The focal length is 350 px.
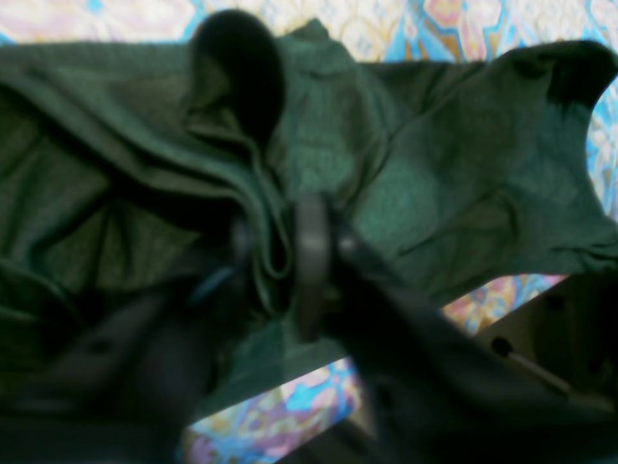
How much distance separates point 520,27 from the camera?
0.961 ft

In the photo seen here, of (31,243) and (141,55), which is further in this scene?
(141,55)

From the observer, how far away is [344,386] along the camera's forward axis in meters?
0.193

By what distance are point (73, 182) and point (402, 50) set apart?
20.8 centimetres

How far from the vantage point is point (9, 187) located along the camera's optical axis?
0.354ft

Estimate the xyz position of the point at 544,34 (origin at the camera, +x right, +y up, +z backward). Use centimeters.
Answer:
(20.1, 16.8, -30.9)

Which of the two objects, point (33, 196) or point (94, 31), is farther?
point (94, 31)

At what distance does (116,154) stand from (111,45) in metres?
0.047

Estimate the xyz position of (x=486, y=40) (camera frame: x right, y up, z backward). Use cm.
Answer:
(13.4, 14.5, -27.3)

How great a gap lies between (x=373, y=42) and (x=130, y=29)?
0.461 feet

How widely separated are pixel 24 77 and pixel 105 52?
30mm

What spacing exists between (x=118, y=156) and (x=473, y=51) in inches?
10.30

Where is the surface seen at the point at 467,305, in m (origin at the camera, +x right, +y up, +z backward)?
(0.107, -0.050, -0.243)

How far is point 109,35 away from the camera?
14.6cm

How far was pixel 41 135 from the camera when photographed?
0.370 feet

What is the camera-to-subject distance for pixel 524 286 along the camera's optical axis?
275 millimetres

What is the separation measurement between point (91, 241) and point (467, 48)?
0.906 ft

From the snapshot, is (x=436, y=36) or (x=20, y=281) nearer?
(x=20, y=281)

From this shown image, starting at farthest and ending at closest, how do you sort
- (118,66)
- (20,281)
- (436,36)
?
(436,36) → (118,66) → (20,281)

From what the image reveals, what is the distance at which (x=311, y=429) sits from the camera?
0.184 meters

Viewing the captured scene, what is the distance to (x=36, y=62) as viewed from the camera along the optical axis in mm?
116

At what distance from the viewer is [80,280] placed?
118 mm

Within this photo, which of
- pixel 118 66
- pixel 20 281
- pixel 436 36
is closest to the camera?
pixel 20 281
